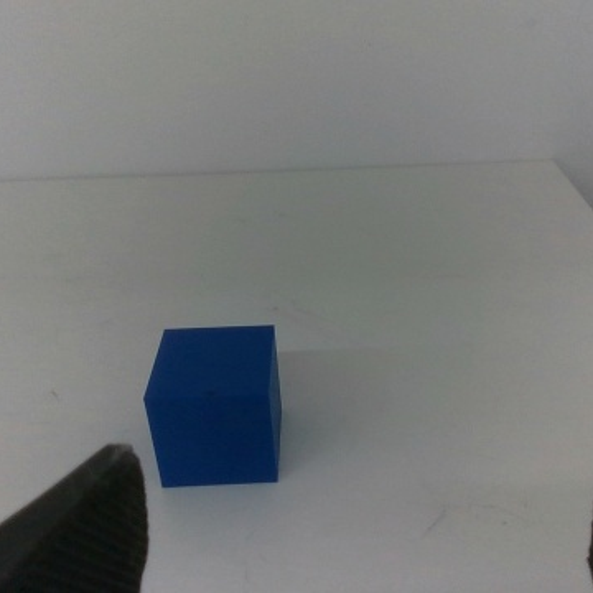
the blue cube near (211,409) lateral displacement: left 5.4 cm
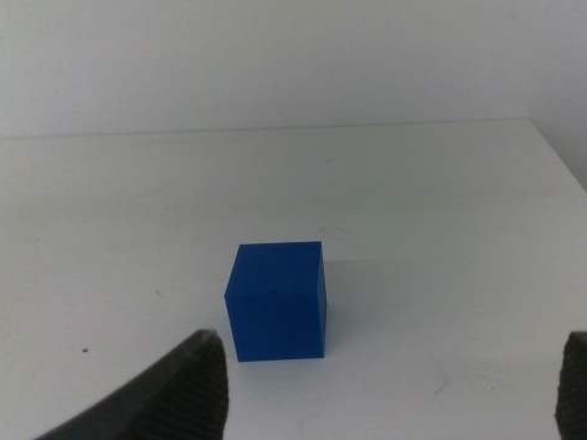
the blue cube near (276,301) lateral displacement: left 5.4 cm
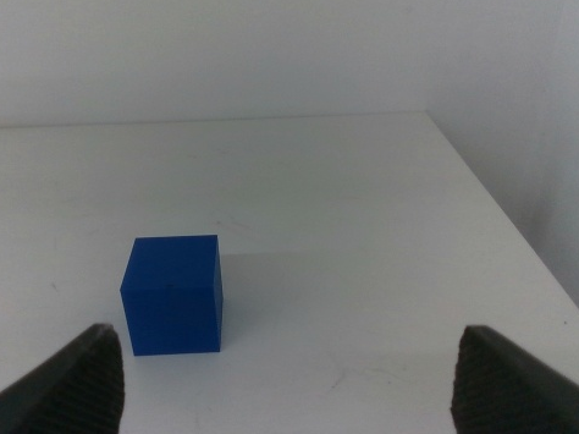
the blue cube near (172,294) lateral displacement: left 5.3 cm
